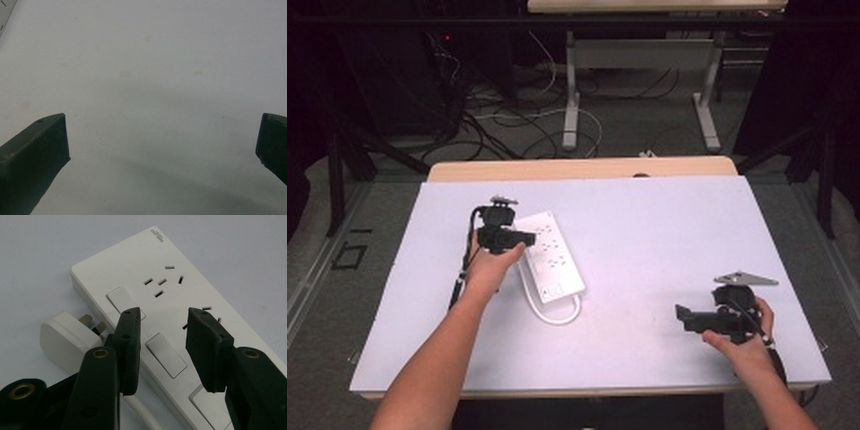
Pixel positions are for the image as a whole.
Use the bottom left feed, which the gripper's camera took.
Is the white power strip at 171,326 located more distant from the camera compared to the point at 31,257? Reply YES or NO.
NO
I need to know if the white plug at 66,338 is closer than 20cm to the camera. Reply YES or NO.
YES
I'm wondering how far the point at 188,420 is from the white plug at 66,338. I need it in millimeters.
About 89mm
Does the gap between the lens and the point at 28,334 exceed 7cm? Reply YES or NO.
YES
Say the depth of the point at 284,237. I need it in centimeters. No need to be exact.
About 23cm
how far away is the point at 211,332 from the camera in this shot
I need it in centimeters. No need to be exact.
About 8cm
